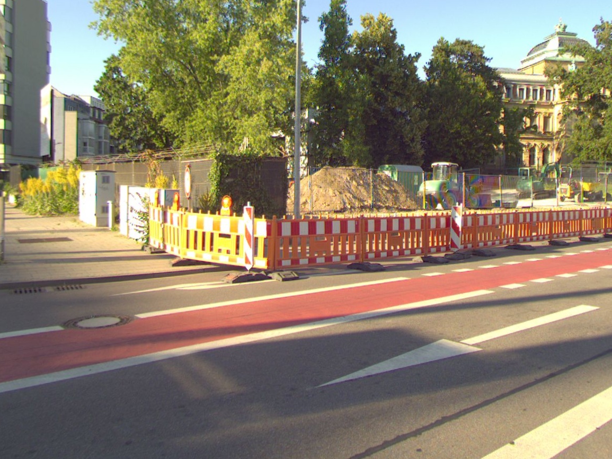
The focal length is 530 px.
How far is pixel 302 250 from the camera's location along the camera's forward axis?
1280 cm

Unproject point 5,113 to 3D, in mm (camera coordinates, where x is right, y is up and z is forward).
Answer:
(-42994, 16111, 75622)

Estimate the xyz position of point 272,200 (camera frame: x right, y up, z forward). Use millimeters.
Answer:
(-1056, 914, 16687)

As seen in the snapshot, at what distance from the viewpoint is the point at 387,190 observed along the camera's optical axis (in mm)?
26145

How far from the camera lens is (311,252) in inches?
499

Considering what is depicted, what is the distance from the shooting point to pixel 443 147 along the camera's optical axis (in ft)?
166

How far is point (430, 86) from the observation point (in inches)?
2143

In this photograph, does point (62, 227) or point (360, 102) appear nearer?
point (62, 227)

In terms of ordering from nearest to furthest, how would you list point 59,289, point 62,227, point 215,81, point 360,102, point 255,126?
point 59,289, point 62,227, point 255,126, point 215,81, point 360,102

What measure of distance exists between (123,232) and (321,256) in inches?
296

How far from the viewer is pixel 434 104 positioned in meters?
52.7

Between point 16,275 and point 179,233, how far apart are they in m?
3.02

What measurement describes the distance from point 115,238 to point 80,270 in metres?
4.64

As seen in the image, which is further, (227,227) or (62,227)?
(62,227)

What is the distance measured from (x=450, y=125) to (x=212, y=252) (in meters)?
44.0

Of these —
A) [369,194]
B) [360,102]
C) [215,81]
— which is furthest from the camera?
[360,102]

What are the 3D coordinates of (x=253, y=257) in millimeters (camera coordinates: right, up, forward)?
(-1005, -508, 10185)

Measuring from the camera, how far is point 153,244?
12400 millimetres

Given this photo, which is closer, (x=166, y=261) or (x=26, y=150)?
(x=166, y=261)

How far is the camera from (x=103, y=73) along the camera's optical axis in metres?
47.8

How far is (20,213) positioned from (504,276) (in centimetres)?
2095

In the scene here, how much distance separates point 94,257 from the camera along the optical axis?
442 inches

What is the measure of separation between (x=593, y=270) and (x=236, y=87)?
30.0 meters
